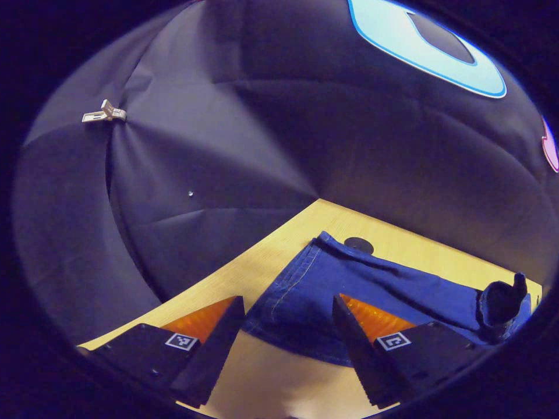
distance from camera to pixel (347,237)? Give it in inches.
Roughly 13 in from the viewpoint.
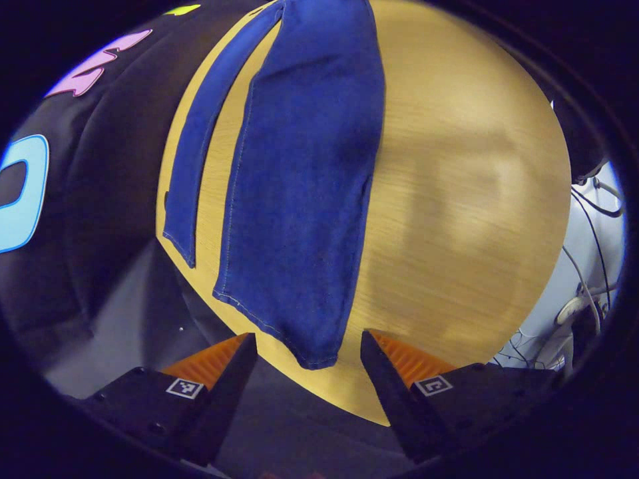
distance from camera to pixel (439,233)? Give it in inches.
Roughly 4 in from the viewpoint.
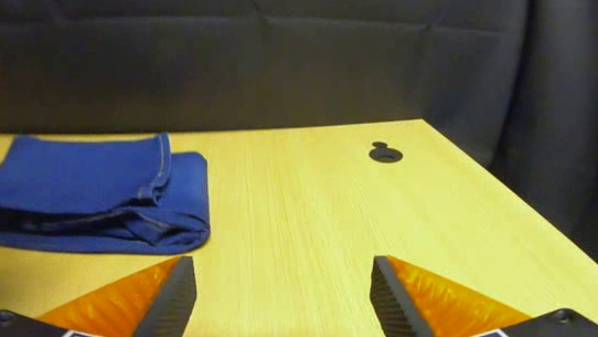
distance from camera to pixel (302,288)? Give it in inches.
Roughly 13 in from the viewpoint.
